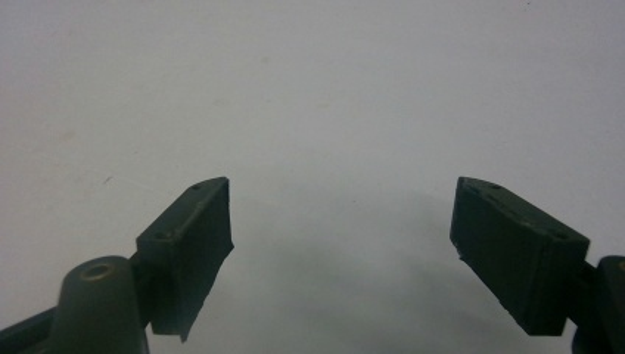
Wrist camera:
how far away is the spot at pixel 596,303 from the camera in this shot
Measure in mm. Format: JSON
Answer:
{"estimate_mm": 62}
Work out how far the spot at pixel 230,40 is from the spot at pixel 348,103. Measure in mm. Format: JSON
Answer:
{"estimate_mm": 110}
Tell me which of the spot at pixel 432,49 and the spot at pixel 64,70 sits nearer to the lens. Format: JSON
Answer:
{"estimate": "spot at pixel 432,49"}
How far away does the spot at pixel 230,40 sit from the point where this was shot? Measure in mm. Format: JSON
Answer:
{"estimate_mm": 233}
how far away is the spot at pixel 348,103 from the camera in this shot
Measure in mm. Format: JSON
Answer:
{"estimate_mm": 184}
How far away does the spot at pixel 16,109 sit from the point where this was shot? Measure in mm. Format: JSON
Answer:
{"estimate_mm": 211}
Estimate the camera's range to the spot at pixel 487,338. Measure in mm. Format: JSON
Answer:
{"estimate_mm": 112}
